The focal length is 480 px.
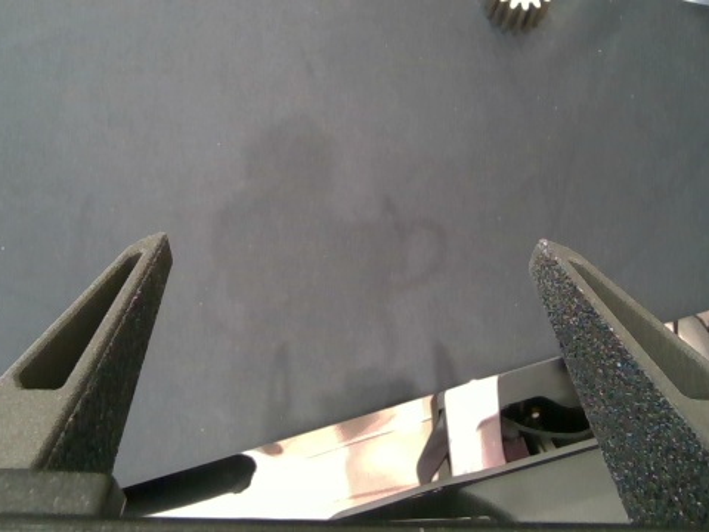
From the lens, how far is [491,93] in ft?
1.179

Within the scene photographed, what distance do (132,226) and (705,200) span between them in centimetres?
40.4

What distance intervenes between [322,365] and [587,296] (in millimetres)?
244

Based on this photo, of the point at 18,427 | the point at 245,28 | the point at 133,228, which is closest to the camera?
the point at 18,427

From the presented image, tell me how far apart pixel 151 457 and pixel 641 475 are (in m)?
0.312

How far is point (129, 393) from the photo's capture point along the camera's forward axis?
0.094 metres

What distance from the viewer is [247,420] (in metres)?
0.321

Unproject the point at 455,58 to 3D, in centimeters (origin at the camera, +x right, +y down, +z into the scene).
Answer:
(7.4, -15.5, 36.4)

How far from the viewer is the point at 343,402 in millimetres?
324

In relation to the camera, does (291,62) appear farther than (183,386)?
Yes

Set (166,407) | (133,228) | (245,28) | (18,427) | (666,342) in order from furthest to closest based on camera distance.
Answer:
(245,28) → (133,228) → (166,407) → (666,342) → (18,427)

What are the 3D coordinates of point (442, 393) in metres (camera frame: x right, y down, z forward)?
(0.058, 0.086, 0.328)

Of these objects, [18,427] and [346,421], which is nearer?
[18,427]

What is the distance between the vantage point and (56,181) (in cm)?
35.0

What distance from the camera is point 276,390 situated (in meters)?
0.325

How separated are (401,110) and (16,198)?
0.302m

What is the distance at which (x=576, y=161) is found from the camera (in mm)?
351

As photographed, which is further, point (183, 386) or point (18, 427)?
point (183, 386)

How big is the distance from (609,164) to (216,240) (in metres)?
0.283

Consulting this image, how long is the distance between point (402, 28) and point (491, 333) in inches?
9.28

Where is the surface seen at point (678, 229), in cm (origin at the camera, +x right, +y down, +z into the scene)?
(21.9, -2.5, 34.3)

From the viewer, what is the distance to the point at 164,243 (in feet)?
0.368

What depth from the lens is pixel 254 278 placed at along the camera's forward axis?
338 millimetres
